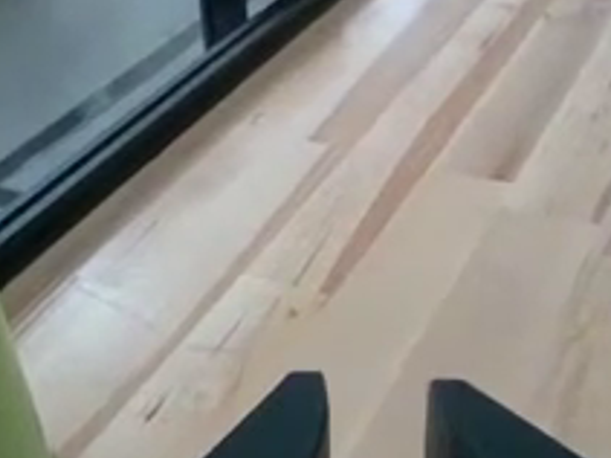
**Question:** Estimate depth: the point at column 291, row 94. Use centimetres. Reply in plain English.
**Answer:** Close to 56.3 centimeters.

**Question:** Does the point at column 1, row 7 lie beyond 600 centimeters of the camera?
**Answer:** Nope.

**Question:** how far away is the point at column 432, row 247 from the camera in this shot
Use centimetres. Reply in plain English.
**Answer:** About 41.9 centimeters from the camera.

**Question:** How far is the point at column 296, row 1 from where the picture was taken? Use centimetres. Reply in plain English.
**Answer:** The camera is 64.8 centimeters from the point at column 296, row 1.

**Question:** Which of the point at column 499, row 91 and the point at column 609, row 308 is at the greater distance from the camera? Reply in plain English.
**Answer:** The point at column 499, row 91, by depth.

